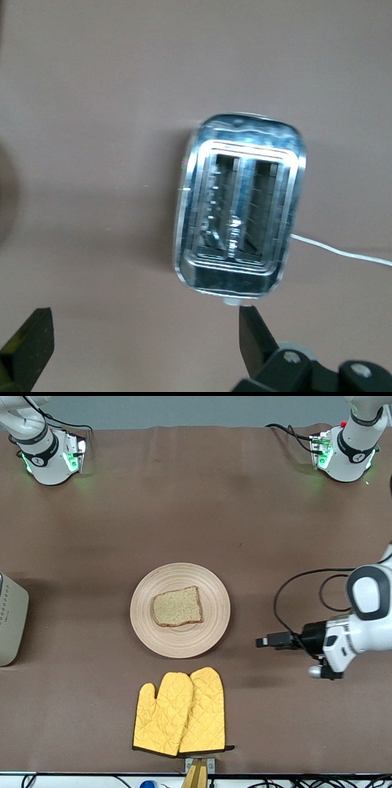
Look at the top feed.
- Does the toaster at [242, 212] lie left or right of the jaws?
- Right.
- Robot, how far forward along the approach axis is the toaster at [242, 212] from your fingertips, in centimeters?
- Approximately 26.0 cm.
